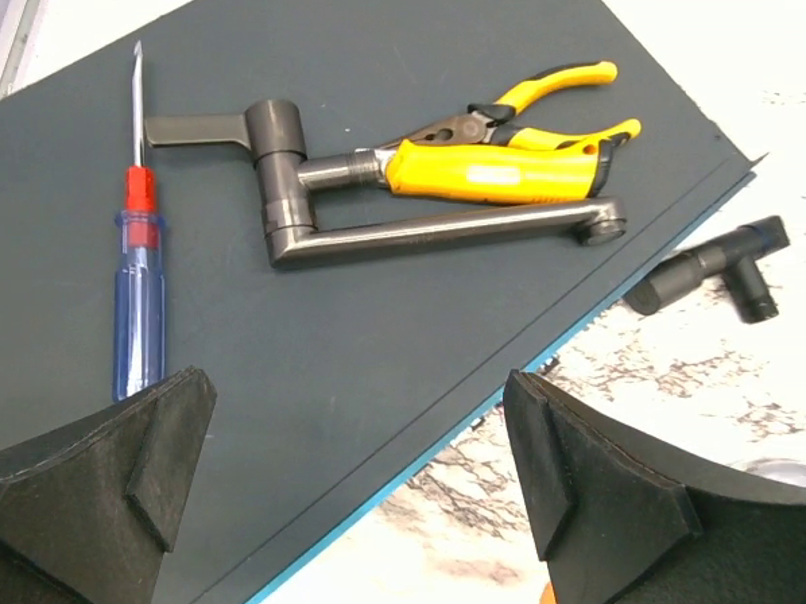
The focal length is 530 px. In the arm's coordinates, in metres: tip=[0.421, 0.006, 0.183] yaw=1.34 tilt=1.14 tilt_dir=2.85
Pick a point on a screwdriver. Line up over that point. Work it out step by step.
Screwdriver: at (138, 305)
Where the gripper would land: (331, 418)
Gap right in the image: about -0.094 m
Gap up in the image: about 0.052 m
Image right, in the arm's axes = (cos(yaw), sin(yaw)) = (cos(1.34), sin(1.34)) = (0.229, 0.973)
Image up, in the arm's axes = (-sin(yaw), cos(yaw)) = (-0.973, 0.229)
Move = gap right * image right + gap up * image up = -0.094 * (0.229, 0.973) + 0.052 * (-0.973, 0.229) = (-0.072, -0.080) m
Target = tip + move = (0.421, 0.006) + (-0.072, -0.080) = (0.349, -0.074) m
Distance to move = sqrt((-0.072)^2 + (-0.080)^2) = 0.108 m
Lined up to begin with (within 0.02 m)? 0.108 >= 0.02, so no
